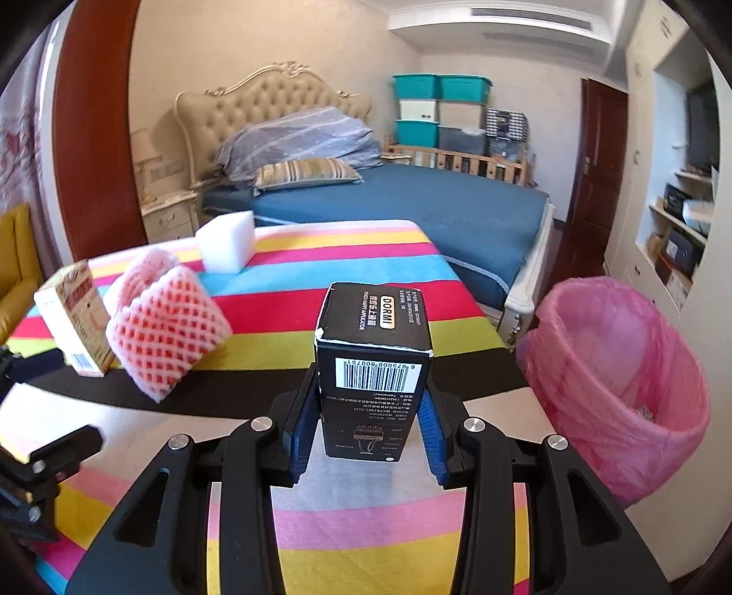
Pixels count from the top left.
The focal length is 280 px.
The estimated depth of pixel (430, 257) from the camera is 14.1 inches.
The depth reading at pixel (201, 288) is 7.6 inches.
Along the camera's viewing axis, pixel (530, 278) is 30.4 inches out.
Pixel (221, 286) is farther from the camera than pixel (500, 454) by 9.3 inches.
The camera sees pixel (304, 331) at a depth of 9.4 inches.
